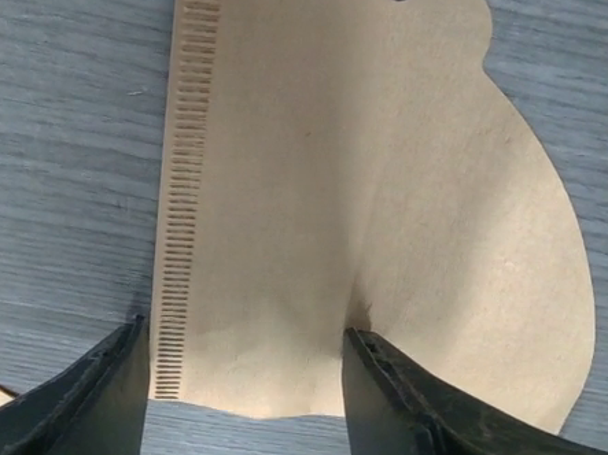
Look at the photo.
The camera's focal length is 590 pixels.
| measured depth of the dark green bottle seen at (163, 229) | Can't see any dark green bottle. |
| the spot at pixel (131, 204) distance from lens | 5.0 in. |
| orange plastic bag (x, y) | Not visible. |
